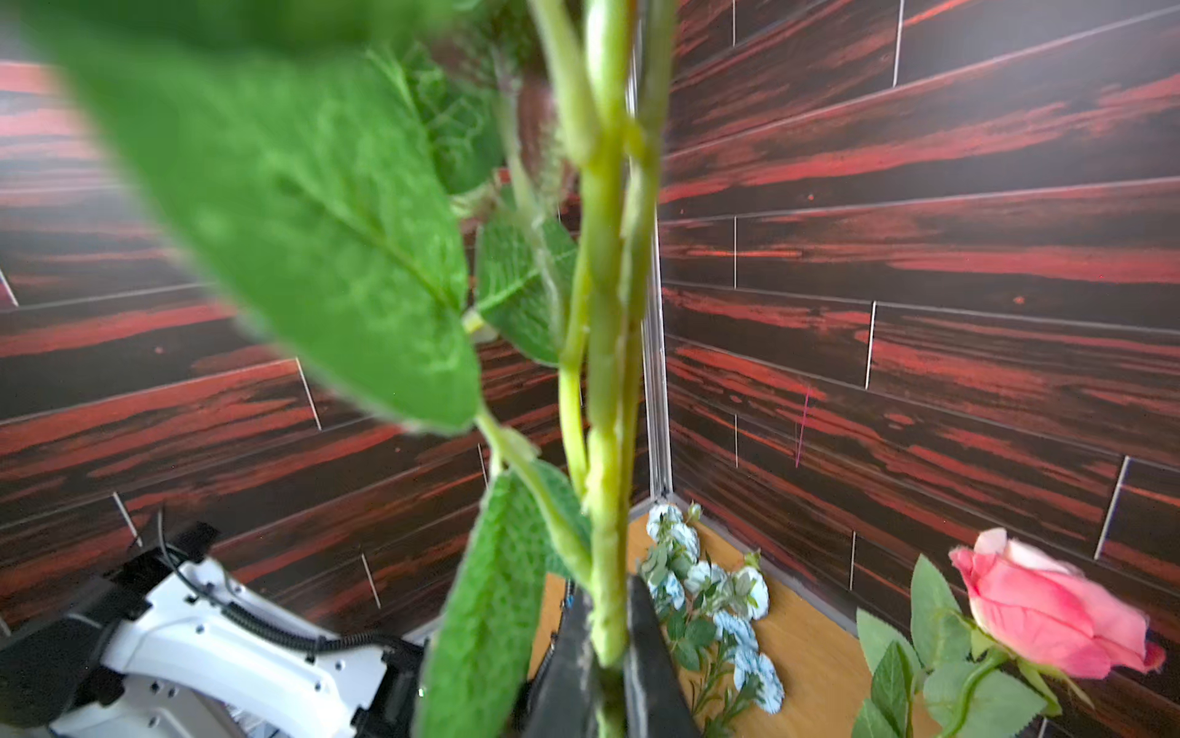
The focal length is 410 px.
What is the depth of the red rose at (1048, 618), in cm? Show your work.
Real size ≈ 5.0 cm
Edges: (1023, 657), (1080, 572)
Apparent size = √((1080 - 1023)² + (657 - 572)²) = 102 px
Depth = focal length · real size / apparent size = 410 · 5.0 / 102 = 20.1 cm
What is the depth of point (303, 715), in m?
0.324
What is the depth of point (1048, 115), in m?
0.367
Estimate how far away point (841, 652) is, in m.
0.628
